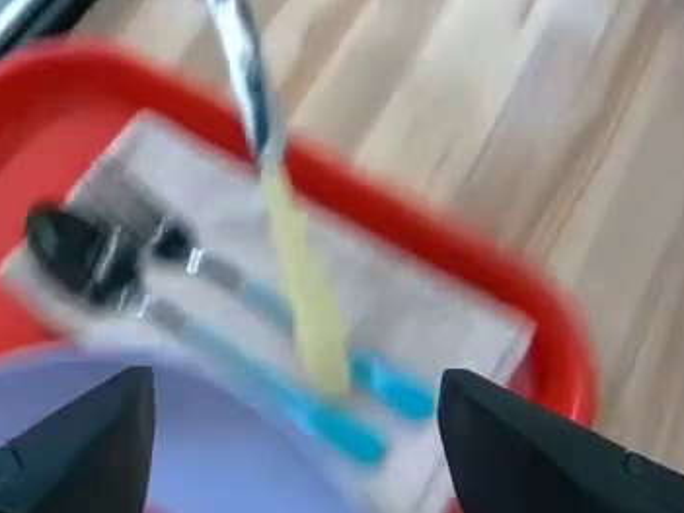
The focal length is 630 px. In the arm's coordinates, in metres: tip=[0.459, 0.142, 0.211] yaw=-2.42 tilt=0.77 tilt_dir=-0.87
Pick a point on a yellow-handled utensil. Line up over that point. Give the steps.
Yellow-handled utensil: pixel (295, 276)
Where the gripper would land: (266, 507)
Offset right in the image ≈ 0.014 m
Offset up in the image ≈ 0.099 m
Image right, in the arm's axes = (cos(yaw), sin(yaw)) = (cos(-2.42), sin(-2.42)) = (-0.751, -0.661)
Image up, in the arm's axes = (-sin(yaw), cos(yaw)) = (0.661, -0.751)
Move = offset right * image right + offset up * image up = 0.014 * (-0.751, -0.661) + 0.099 * (0.661, -0.751) = (0.055, -0.084) m
Goal = tip + move = (0.459, 0.142) + (0.055, -0.084) = (0.514, 0.058) m
Length of the move = sqrt(0.055^2 + (-0.084)^2) = 0.100 m
Lined up before moving (within 0.02 m)? 0.100 >= 0.02, so no
